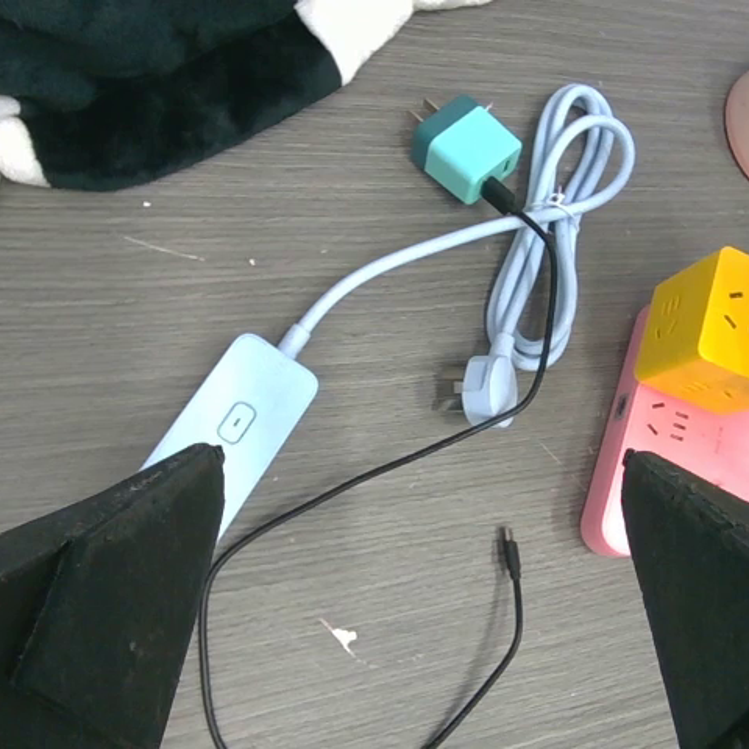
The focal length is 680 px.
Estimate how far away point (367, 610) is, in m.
0.33
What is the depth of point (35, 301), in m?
0.30
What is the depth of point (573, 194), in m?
0.39
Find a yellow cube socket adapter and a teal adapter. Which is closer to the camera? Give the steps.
Yellow cube socket adapter: pixel (727, 344), depth ~ 30.5 cm
Teal adapter: pixel (467, 149), depth ~ 34.7 cm
Depths: 30.5 < 34.7
Closer to the camera: yellow cube socket adapter
